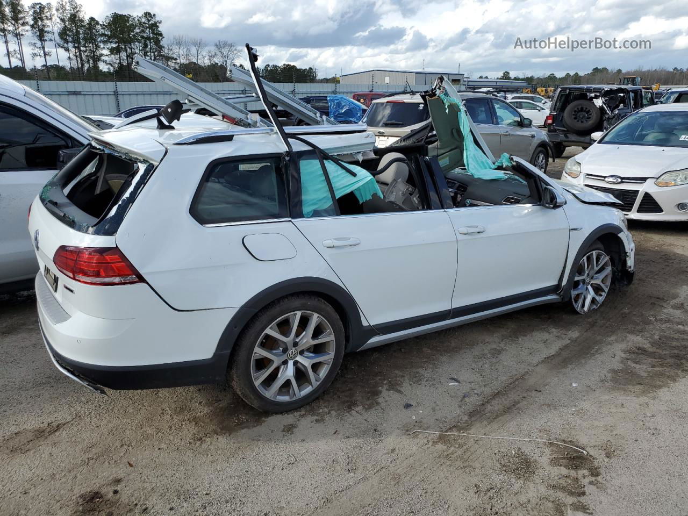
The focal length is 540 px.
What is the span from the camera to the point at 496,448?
3008 mm

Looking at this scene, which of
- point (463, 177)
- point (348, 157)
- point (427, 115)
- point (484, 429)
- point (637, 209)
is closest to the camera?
point (484, 429)

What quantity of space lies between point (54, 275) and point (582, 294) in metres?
4.07

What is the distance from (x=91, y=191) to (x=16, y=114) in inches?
77.2

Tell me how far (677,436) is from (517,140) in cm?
857

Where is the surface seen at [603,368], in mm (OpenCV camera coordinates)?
(1879, 800, 3920)

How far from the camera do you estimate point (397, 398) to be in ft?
11.5

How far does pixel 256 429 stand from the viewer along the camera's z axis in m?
3.15

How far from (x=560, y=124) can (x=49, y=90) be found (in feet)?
70.5

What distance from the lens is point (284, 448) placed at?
9.85 ft

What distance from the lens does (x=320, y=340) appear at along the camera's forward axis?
3260mm

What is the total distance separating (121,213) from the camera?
105 inches

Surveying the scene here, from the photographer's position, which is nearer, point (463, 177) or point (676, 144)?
point (463, 177)

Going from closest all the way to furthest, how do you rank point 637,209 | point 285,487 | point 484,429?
point 285,487
point 484,429
point 637,209

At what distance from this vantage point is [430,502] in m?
2.61

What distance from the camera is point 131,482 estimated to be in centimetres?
272

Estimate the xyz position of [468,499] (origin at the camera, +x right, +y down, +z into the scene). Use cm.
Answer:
(61, 117, 263)

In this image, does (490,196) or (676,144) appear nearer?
(490,196)

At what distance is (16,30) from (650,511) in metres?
47.2

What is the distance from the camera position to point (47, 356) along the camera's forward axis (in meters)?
3.96

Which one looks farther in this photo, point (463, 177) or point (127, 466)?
point (463, 177)

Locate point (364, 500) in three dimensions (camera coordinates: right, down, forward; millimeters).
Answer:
(98, 1177, 2623)

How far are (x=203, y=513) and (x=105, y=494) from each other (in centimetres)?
52
